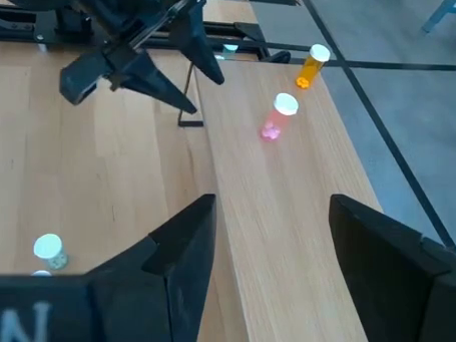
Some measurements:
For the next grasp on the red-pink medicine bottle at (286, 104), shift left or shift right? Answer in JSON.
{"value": "right"}
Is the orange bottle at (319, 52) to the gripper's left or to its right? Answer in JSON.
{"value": "right"}
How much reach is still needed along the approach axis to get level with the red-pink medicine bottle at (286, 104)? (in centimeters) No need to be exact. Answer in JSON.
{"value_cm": 26}
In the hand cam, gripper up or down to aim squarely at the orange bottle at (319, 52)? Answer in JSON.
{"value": "up"}
